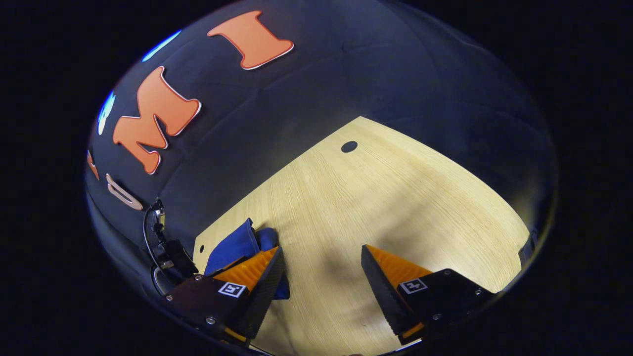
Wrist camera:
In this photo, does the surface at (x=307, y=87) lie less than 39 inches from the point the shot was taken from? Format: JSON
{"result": true}

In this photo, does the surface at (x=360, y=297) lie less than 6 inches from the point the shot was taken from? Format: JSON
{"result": false}

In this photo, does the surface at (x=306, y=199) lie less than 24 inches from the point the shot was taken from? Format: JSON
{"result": true}

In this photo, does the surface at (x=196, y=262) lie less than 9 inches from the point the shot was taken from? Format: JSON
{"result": false}

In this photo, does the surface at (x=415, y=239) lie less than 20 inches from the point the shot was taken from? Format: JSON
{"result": true}

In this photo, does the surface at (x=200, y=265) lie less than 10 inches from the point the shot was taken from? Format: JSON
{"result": false}

